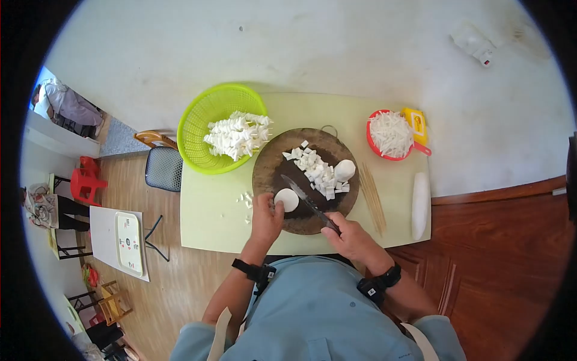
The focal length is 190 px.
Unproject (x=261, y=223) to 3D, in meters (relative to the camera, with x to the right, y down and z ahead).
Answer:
(-0.091, 0.103, 0.407)

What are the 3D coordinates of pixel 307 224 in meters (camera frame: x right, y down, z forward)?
(0.020, 0.139, 0.548)

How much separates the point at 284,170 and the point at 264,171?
61 mm

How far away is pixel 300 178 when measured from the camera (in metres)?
0.563

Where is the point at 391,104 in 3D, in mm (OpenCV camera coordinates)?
(361, -299, 640)

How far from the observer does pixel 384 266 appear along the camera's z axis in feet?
1.027

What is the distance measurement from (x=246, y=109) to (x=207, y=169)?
0.256m

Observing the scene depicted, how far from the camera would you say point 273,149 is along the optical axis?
574 millimetres

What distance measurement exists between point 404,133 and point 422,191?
0.225 m

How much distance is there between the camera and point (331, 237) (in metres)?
0.364

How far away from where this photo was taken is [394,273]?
306 millimetres

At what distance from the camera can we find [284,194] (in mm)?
464

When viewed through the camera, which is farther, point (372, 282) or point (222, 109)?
point (222, 109)

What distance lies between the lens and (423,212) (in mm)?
547

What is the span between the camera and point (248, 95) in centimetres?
55.9

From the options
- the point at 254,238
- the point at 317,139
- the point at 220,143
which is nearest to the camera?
the point at 254,238

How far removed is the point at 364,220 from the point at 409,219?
0.589 feet

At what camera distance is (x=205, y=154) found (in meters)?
0.576

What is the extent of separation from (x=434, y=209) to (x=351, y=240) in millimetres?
513

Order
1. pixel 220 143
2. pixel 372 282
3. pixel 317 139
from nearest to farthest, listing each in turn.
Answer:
pixel 372 282 → pixel 220 143 → pixel 317 139

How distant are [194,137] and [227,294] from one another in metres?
0.516

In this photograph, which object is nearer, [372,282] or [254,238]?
[372,282]

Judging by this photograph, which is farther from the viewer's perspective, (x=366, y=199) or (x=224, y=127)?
(x=366, y=199)
